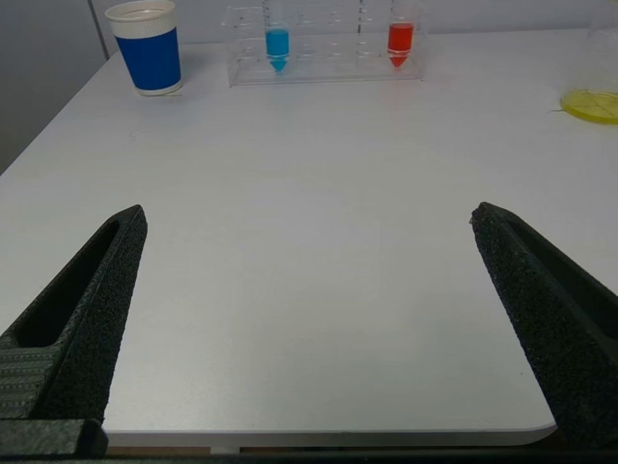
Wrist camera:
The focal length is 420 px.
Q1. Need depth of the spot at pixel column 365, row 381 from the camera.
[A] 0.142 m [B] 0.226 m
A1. [B]

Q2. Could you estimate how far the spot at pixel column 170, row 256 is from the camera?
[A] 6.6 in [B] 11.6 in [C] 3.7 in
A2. [B]

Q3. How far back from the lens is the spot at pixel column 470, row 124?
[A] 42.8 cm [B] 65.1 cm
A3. [A]

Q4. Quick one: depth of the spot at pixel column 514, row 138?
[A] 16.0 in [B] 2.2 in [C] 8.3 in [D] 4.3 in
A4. [A]

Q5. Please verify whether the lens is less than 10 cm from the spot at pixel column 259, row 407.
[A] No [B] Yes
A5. [A]

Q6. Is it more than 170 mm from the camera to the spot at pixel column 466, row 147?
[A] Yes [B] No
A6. [A]

